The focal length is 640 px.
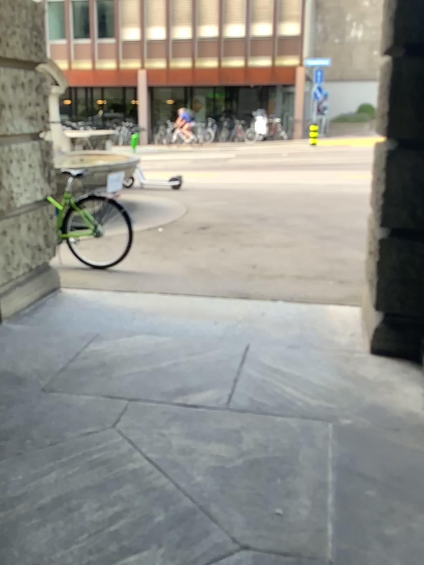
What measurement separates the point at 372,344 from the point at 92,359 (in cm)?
169

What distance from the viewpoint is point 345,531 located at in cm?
233

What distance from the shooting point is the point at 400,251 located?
3.86 m

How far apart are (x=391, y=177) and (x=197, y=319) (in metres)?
1.64

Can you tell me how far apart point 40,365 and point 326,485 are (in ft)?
5.98

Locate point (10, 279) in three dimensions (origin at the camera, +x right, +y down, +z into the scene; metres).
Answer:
(-1.45, -0.02, 4.54)

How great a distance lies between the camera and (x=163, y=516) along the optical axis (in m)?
2.38

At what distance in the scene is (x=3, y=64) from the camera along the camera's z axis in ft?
13.7

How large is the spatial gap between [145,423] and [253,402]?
0.58 metres

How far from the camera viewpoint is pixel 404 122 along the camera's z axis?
12.1 ft

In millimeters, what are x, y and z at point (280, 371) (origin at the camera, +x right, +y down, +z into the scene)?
(385, 500, 3677)

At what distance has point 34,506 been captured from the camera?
240 centimetres

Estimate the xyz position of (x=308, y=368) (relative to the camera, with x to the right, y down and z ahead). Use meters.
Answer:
(0.55, 0.49, 3.72)

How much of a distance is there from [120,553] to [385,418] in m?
1.51

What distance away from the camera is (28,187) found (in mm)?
4679

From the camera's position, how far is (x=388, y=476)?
8.79 feet

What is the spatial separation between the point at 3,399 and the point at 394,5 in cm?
305

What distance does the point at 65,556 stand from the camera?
7.08 feet
